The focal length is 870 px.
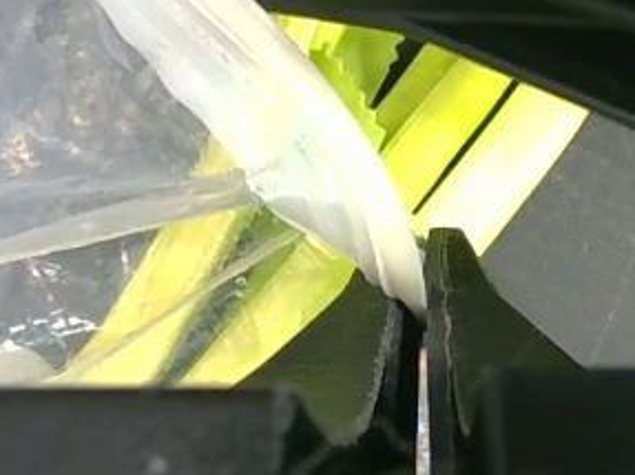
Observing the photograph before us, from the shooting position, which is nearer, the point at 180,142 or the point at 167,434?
the point at 167,434

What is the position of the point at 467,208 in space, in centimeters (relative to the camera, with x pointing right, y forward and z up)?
(3.3, 19.1, 0.6)

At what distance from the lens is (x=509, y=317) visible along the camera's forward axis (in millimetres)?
100

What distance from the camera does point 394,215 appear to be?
0.413 ft

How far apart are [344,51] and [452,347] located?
118mm

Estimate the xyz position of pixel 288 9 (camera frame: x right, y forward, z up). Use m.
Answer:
(-0.004, 0.125, 0.033)

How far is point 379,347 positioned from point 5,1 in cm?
15.9

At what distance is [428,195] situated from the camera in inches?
7.55

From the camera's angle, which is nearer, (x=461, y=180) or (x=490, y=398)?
(x=490, y=398)

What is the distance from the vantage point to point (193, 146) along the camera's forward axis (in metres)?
0.209

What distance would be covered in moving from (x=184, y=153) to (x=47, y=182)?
1.30 inches

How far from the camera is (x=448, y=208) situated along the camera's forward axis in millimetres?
190

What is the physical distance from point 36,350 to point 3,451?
0.614 ft

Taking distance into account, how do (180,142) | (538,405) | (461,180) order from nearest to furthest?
1. (538,405)
2. (461,180)
3. (180,142)

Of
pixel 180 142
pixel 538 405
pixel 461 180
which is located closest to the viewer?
pixel 538 405

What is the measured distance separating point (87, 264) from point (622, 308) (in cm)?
13.2

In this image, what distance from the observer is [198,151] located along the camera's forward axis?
0.208 m

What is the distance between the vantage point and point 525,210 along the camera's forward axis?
0.214m

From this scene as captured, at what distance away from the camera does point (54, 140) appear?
0.701ft

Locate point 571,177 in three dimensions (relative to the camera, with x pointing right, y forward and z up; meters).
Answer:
(0.064, 0.214, 0.015)

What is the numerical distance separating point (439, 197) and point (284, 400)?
6.08 inches

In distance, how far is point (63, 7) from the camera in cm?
21.1

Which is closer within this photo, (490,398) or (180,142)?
(490,398)
